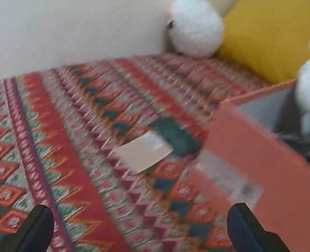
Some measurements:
Input: Could you estimate how far point [83, 3] is from the camera (inches)? Round it. Number only.
Output: 21
Input: distance from camera to the patterned bedspread seen at [21, 143] (inches)? Round it. Number only.
Output: 13
Input: please estimate depth for the box seen at [298, 177]
Use inches. Round it. Number only.
Output: 7
Input: The yellow cushion seen at [276, 29] — depth (inches)? Round it. Number only.
Output: 24
Input: Point [147, 162] and point [80, 39]: which is further from the camera?
Output: point [80, 39]
Input: If you measured from the camera, would point [58, 163] or point [257, 38] be closer?
Output: point [58, 163]
Input: Depth of point [105, 22] from the viewer (inches)? Round it. Number only.
Output: 23
